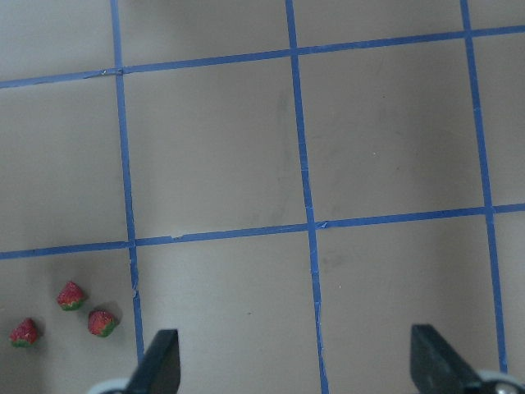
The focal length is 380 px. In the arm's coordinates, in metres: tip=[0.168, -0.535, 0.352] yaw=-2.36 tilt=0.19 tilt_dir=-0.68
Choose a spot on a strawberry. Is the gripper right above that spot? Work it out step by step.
Strawberry: at (71, 297)
Where the gripper would land: (281, 263)
Error right in the picture: about -0.271 m
Error up in the picture: about -0.036 m
Picture right, in the arm's axes = (cos(yaw), sin(yaw)) = (cos(-2.36), sin(-2.36)) = (-0.710, -0.704)
Picture up, in the arm's axes = (-sin(yaw), cos(yaw)) = (0.704, -0.710)
Move = error right * picture right + error up * picture up = -0.271 * (-0.710, -0.704) + (-0.036) * (0.704, -0.710) = (0.167, 0.216) m
Goal = tip + move = (0.168, -0.535) + (0.167, 0.216) = (0.335, -0.319) m
Distance to move = sqrt(0.167^2 + 0.216^2) = 0.273 m
Lined up (within 0.02 m)? 0.273 >= 0.02, so no
